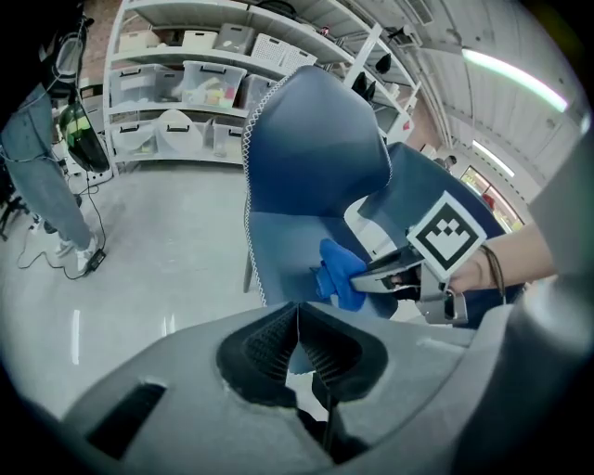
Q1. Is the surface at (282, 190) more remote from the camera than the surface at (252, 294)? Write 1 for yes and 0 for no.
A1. 0

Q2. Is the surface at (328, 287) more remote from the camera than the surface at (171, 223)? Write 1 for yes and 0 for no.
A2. 0

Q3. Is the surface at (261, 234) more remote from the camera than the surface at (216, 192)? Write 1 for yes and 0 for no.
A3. 0

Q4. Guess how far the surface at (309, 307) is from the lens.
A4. 3.8 inches

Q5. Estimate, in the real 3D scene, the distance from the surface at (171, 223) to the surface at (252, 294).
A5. 26.0 inches

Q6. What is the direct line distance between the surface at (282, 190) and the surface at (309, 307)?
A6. 12.0 inches

